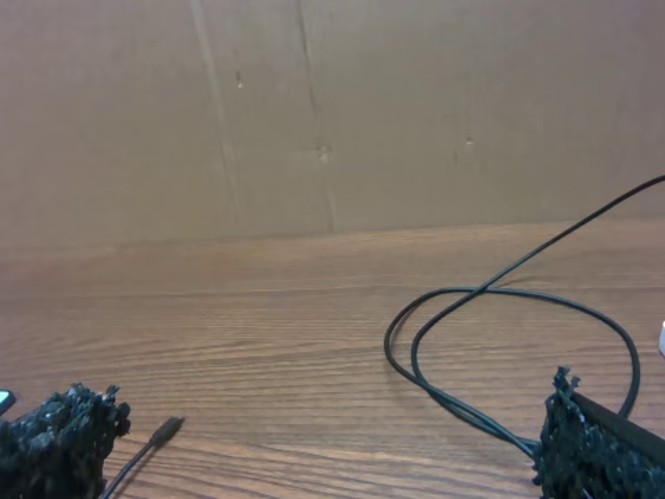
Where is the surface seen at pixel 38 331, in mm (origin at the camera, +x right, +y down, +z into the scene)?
(-356, 100, 539)

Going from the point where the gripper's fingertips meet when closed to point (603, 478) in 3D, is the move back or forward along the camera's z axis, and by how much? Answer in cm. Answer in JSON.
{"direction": "back", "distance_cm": 1.8}

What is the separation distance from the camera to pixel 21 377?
457 millimetres

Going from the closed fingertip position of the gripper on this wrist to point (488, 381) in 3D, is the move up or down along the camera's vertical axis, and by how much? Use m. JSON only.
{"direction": "down", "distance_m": 0.069}

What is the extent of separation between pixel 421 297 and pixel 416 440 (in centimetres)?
18.3

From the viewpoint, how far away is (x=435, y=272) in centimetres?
51.6

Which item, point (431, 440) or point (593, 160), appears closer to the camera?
point (431, 440)

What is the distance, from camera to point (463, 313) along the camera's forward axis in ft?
1.43

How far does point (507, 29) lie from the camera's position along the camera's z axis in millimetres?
510

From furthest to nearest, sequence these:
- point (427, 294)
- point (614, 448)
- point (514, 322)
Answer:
1. point (427, 294)
2. point (514, 322)
3. point (614, 448)

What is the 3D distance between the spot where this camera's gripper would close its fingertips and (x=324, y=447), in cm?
24.9

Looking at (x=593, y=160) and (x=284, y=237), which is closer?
(x=593, y=160)

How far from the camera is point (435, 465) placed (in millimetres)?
294

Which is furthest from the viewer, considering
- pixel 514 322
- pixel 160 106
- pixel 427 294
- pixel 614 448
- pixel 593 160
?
pixel 160 106

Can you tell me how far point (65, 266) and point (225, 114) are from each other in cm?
36.1

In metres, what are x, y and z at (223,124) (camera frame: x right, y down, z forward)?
(-0.154, -0.178, 0.637)

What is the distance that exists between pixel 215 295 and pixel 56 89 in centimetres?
42.5

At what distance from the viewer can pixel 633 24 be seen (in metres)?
0.48

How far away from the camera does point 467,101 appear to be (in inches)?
21.78

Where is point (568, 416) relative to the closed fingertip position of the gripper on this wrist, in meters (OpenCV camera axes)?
(0.046, -0.002, -0.008)

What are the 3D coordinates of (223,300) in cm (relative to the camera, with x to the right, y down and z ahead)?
(-13.0, 6.0, 53.7)

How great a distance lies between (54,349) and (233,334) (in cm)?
20.8

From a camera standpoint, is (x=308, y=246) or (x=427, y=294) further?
(x=308, y=246)

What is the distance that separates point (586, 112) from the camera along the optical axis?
52.9cm

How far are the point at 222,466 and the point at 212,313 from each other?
0.22m

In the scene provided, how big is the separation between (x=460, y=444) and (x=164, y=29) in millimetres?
607

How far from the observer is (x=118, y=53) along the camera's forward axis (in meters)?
0.63
